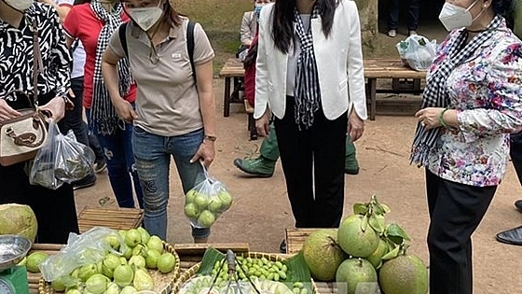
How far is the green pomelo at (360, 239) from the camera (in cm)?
219.7
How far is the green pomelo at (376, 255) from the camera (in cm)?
225.6
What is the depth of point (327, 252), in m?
2.297
